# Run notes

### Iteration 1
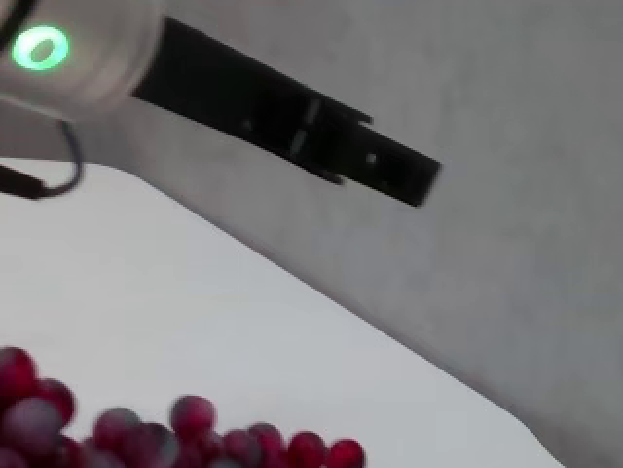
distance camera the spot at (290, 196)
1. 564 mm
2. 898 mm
2. 898 mm
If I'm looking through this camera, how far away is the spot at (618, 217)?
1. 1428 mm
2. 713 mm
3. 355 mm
2. 713 mm
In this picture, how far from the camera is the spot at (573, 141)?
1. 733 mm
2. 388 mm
1. 733 mm

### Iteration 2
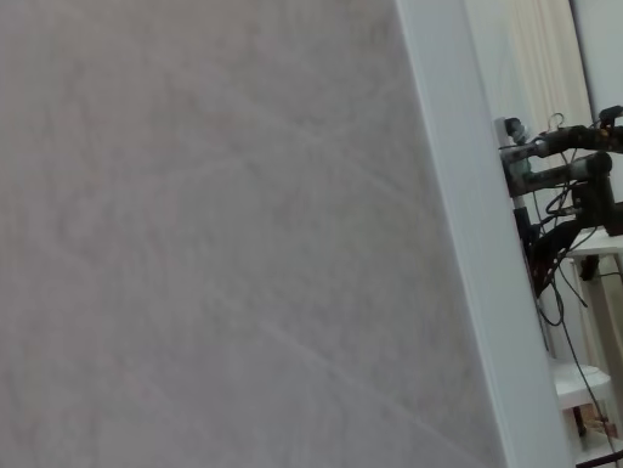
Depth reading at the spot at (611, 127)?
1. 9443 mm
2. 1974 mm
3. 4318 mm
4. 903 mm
2. 1974 mm
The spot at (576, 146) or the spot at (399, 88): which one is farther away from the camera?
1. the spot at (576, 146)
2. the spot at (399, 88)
1. the spot at (576, 146)
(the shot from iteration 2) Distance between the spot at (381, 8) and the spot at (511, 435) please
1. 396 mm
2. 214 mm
1. 396 mm
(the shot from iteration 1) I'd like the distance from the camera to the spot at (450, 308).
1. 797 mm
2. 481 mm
1. 797 mm
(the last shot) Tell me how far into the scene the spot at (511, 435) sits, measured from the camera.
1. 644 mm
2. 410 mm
1. 644 mm
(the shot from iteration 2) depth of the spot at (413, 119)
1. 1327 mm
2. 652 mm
2. 652 mm
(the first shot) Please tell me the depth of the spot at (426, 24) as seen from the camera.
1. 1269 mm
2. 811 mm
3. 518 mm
2. 811 mm
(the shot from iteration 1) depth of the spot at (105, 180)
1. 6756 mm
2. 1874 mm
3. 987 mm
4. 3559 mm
3. 987 mm
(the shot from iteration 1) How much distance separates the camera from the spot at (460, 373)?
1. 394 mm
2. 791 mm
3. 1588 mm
2. 791 mm
